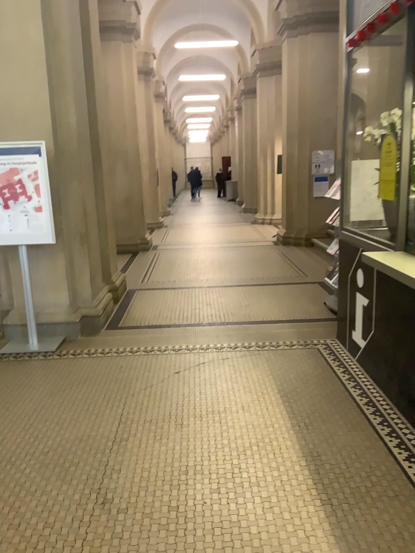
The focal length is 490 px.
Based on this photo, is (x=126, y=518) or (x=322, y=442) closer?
(x=126, y=518)

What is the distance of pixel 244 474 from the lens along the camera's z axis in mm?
2506

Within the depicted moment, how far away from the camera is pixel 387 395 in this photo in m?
3.22

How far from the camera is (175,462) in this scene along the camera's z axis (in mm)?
2631

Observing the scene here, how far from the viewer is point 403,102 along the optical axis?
2890 millimetres

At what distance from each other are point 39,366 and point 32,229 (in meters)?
1.17

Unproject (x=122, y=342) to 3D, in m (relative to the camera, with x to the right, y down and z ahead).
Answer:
(-0.78, 0.60, 4.48)

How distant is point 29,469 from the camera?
2.60 m

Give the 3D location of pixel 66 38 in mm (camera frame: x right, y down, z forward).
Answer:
(-1269, -2149, 4420)

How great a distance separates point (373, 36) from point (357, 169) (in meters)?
1.09

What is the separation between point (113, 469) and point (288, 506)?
36.4 inches

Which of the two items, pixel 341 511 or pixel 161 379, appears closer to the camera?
pixel 341 511

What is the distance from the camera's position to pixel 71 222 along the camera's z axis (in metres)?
4.74

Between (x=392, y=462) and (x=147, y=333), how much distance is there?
264 cm

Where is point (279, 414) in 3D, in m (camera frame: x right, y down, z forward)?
(0.45, 0.87, 3.12)

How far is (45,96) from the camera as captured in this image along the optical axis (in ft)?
14.3

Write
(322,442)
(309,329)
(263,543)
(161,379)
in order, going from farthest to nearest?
(309,329)
(161,379)
(322,442)
(263,543)

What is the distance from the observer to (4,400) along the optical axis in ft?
11.3

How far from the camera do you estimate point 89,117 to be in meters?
4.67

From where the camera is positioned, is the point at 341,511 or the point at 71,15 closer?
the point at 341,511

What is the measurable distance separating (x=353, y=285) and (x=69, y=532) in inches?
106

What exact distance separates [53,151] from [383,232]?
2968 millimetres

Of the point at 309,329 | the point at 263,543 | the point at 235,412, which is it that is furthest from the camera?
the point at 309,329
